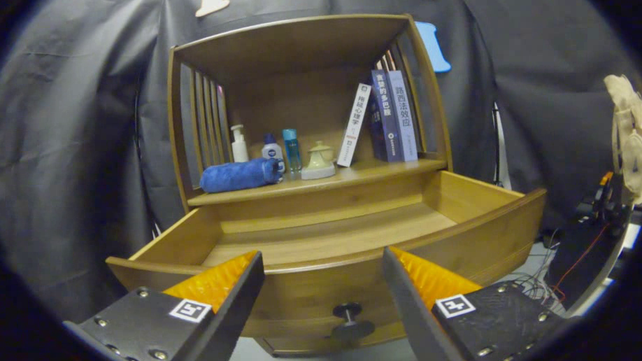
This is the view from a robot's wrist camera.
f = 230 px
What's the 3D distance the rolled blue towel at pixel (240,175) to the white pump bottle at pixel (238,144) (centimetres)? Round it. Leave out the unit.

23

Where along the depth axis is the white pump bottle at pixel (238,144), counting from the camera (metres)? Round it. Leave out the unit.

0.65

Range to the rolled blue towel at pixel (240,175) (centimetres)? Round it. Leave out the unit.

46

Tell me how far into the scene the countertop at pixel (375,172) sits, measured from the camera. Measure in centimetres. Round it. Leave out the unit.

45

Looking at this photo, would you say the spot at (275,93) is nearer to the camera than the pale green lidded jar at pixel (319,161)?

Nope

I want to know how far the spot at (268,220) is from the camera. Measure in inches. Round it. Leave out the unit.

20

